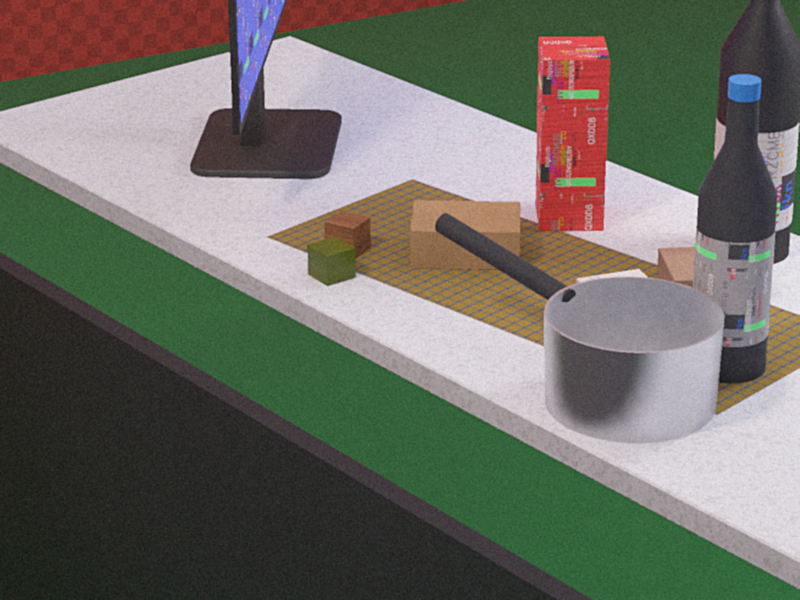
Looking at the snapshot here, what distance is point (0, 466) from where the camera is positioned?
2.367m

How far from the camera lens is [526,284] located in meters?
2.236

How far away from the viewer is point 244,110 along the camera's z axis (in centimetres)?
255.8

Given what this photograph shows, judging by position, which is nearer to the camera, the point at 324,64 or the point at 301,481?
the point at 301,481

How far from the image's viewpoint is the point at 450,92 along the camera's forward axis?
5.073 metres

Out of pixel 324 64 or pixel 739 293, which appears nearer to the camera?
pixel 739 293

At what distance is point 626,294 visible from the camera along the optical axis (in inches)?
88.23

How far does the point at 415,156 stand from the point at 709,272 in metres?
0.677

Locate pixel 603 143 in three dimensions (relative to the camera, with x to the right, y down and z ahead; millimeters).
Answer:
(226, -174, 2536)

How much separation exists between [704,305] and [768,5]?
0.382m

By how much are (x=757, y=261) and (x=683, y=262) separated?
0.811 feet

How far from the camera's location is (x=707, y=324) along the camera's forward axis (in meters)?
2.199

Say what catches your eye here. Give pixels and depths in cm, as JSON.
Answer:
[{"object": "cube", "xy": [331, 261], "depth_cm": 243.8}, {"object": "pot", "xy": [624, 322], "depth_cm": 225.3}]

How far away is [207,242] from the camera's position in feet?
8.391

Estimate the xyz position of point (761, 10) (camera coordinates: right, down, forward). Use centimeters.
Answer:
(38.0, -30.4, 239.7)

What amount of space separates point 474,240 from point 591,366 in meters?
0.232

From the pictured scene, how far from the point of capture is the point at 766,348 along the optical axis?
2.247m

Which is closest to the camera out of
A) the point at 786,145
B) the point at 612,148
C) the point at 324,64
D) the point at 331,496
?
the point at 331,496
